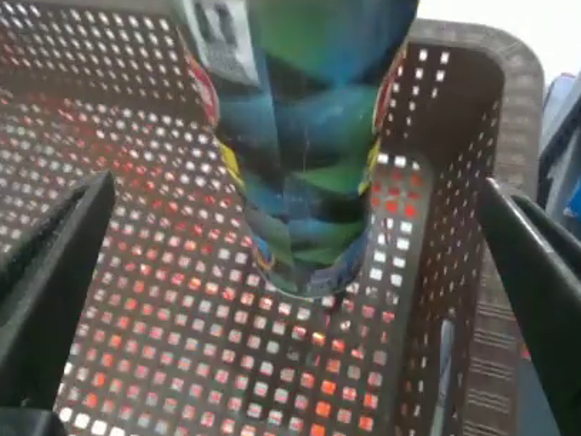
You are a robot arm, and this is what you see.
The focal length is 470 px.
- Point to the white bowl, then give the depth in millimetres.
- Not visible
